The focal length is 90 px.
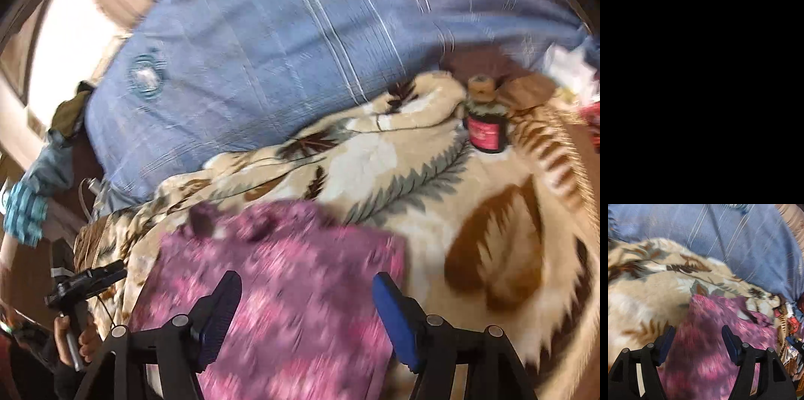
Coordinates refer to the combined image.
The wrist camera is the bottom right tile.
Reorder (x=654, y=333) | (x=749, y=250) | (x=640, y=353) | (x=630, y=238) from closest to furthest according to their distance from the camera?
(x=640, y=353), (x=654, y=333), (x=630, y=238), (x=749, y=250)

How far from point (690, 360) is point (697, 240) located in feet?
1.04

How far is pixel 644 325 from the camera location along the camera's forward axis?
5.60 inches

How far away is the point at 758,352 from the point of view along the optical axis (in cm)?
6.7

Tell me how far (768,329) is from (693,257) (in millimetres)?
344

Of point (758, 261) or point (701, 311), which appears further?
point (758, 261)

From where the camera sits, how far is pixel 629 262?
0.15 metres

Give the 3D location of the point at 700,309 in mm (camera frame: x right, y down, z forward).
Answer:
(-10, 13, 175)

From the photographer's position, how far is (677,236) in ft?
0.74

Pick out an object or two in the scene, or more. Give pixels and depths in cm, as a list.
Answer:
- cream blanket [631, 294]: 12.4 cm
- blue striped pillow [740, 241]: 26.3 cm
- purple flowered garment [710, 339]: 16.4 cm

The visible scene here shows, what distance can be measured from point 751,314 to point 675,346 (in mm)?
219

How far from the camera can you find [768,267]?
33.9 centimetres

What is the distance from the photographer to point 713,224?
215 millimetres

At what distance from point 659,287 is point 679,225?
20.5cm

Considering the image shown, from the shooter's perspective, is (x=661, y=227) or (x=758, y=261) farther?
(x=758, y=261)

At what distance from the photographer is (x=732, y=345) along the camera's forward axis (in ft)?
0.26

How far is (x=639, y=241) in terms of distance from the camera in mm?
187

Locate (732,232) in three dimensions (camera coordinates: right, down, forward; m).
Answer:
(0.094, -0.234, 0.237)
